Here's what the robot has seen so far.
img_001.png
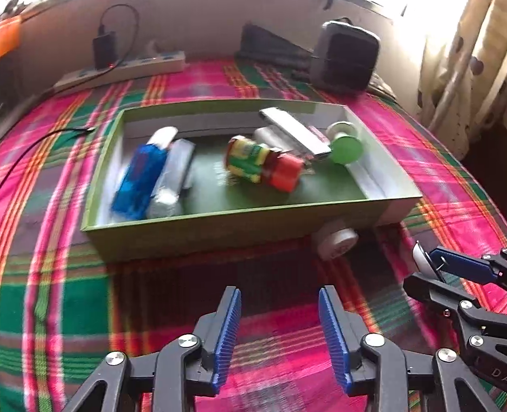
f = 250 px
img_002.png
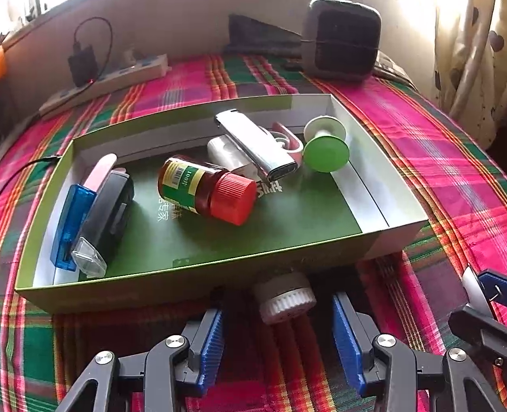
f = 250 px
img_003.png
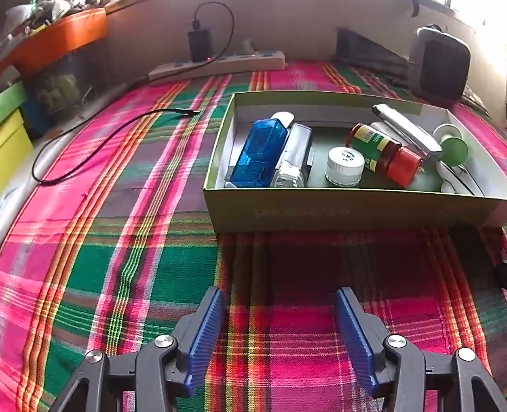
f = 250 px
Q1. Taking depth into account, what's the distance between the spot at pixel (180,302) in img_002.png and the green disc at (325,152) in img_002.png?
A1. Around 0.136 meters, point to point.

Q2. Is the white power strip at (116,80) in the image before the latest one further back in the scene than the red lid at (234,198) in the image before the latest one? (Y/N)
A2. Y

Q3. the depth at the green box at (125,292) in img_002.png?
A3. Depth: 0.102 meters.

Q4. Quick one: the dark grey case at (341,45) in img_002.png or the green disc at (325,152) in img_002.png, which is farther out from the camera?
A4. The dark grey case, by depth.

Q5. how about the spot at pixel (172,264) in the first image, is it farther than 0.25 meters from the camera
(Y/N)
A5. N

